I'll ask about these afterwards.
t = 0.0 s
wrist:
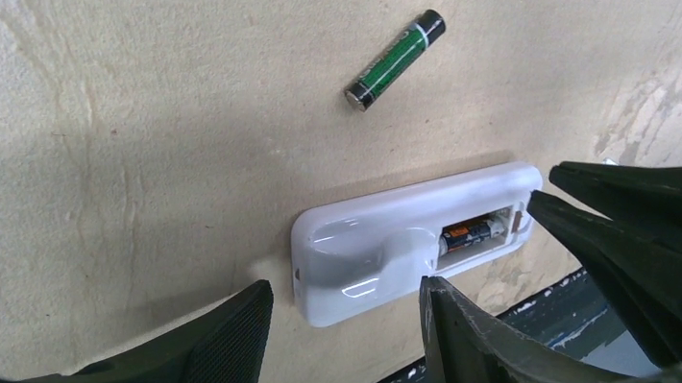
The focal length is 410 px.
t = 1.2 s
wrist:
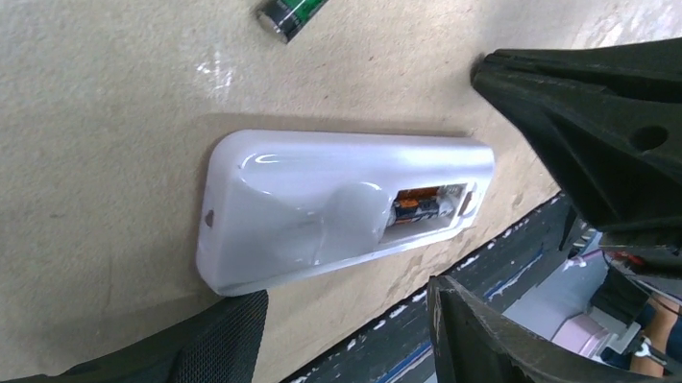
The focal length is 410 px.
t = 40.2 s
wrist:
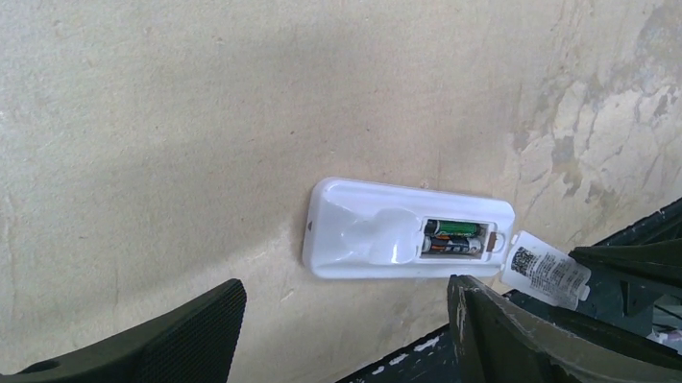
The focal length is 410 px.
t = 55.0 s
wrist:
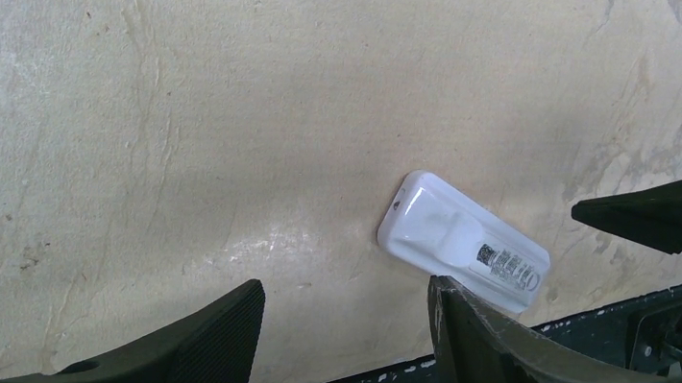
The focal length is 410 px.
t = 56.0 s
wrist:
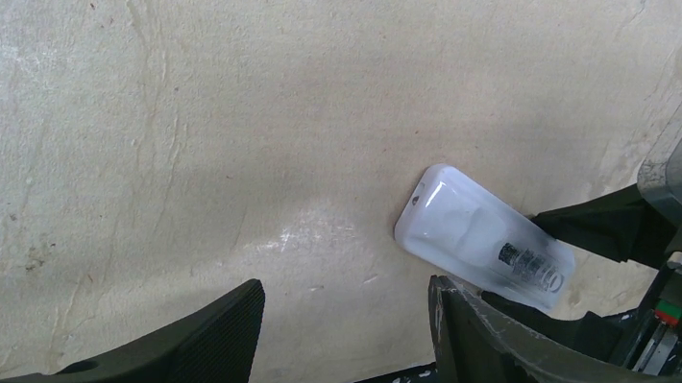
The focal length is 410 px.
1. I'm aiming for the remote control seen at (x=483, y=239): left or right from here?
Right
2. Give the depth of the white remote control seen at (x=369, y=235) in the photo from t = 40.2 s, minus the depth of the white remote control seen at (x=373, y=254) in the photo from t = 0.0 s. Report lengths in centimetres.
4.4 centimeters
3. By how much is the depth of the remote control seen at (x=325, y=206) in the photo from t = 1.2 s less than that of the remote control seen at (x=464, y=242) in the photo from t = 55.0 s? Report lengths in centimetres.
10.9 centimeters
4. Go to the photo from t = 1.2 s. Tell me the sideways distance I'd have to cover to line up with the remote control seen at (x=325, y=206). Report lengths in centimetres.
Left by 0.6 centimeters
